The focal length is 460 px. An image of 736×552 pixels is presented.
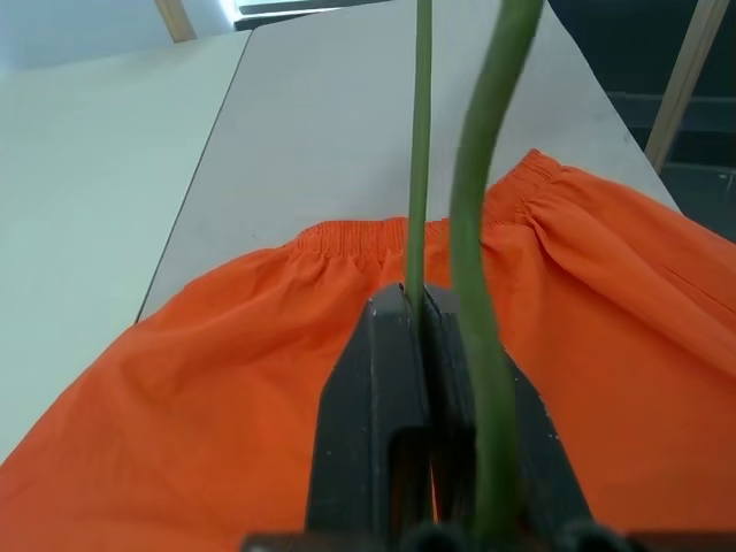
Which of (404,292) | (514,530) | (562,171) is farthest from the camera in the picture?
(562,171)

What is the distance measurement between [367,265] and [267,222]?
137mm

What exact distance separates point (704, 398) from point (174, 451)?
10.73 inches

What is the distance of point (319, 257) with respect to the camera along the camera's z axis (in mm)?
291

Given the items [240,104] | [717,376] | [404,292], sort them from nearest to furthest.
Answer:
[404,292] → [717,376] → [240,104]

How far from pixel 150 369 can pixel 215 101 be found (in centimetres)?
40.2

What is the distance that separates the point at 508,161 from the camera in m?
0.380

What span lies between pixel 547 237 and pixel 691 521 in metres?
0.163

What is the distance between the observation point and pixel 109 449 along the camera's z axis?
0.239m

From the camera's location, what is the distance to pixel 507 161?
0.380m

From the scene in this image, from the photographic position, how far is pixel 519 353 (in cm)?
24.8

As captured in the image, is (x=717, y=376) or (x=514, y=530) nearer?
(x=514, y=530)

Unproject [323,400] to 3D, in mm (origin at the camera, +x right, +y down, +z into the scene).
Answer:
(-6, 18, 65)

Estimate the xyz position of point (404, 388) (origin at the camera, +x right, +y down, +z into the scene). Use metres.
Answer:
(0.005, 0.016, 0.065)

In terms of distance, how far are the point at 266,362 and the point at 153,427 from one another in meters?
0.068

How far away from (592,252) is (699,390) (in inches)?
3.54

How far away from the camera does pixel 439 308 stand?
7.7 centimetres

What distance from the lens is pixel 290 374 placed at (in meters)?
0.253

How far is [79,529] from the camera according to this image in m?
0.216

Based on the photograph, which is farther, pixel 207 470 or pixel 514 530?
pixel 207 470

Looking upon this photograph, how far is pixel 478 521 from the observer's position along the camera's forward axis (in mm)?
63

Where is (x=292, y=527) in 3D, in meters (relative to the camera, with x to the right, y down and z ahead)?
(-0.035, 0.119, 0.211)

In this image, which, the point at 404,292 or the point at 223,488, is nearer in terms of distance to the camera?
the point at 404,292
